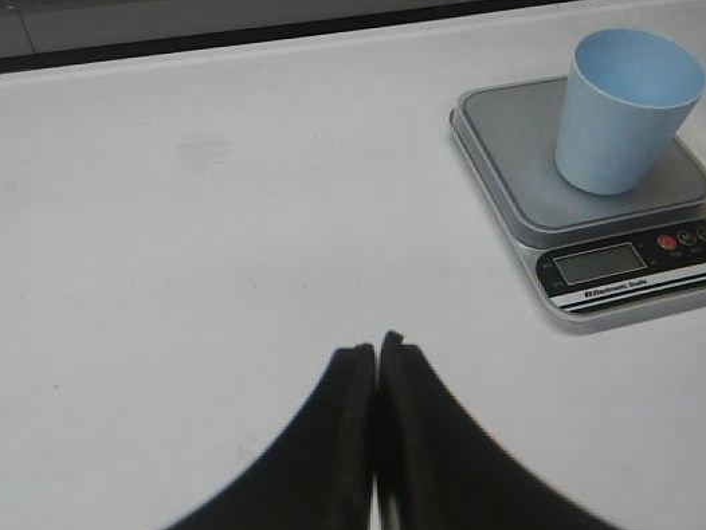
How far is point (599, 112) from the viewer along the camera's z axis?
0.368 meters

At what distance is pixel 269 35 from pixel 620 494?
0.467 metres

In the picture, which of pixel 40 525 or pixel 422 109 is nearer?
pixel 40 525

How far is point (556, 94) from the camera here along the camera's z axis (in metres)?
0.488

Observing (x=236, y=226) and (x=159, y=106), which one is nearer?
(x=236, y=226)

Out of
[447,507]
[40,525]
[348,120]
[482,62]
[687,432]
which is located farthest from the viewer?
[482,62]

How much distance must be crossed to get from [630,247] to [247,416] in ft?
0.848

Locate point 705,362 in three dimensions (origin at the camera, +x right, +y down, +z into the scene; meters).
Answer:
(0.210, 0.058, 0.391)

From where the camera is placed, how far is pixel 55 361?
1.282 feet

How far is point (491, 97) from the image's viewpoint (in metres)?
0.486

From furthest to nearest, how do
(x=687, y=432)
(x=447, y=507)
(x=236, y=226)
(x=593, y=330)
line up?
(x=236, y=226) > (x=593, y=330) > (x=687, y=432) > (x=447, y=507)

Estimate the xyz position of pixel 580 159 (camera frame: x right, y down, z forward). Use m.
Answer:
(0.142, -0.066, 0.406)

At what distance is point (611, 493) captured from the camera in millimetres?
344

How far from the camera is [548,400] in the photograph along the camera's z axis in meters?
0.376

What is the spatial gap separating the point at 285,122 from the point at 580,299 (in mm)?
267

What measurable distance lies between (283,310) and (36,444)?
5.89 inches

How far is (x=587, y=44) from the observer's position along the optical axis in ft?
1.275

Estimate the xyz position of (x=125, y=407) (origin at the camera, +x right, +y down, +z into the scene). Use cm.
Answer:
(-12.5, 7.8, 37.4)

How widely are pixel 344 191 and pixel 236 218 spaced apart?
0.260 ft

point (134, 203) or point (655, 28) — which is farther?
point (655, 28)

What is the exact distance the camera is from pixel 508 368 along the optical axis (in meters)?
0.388

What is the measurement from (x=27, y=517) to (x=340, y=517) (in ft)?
1.076

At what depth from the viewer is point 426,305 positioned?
16.37 inches
